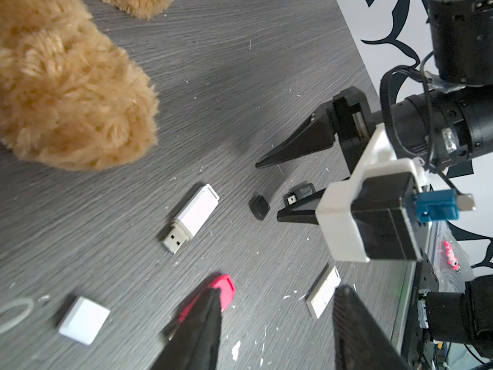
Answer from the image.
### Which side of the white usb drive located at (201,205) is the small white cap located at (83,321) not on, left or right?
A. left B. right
B.

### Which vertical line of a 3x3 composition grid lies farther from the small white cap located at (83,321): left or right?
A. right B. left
A.

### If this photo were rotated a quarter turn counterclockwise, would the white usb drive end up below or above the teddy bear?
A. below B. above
B.

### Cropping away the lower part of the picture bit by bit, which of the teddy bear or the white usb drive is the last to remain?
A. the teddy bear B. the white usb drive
A.

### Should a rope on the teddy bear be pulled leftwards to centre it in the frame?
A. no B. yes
A.

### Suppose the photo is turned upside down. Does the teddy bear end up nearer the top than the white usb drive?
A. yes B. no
B.

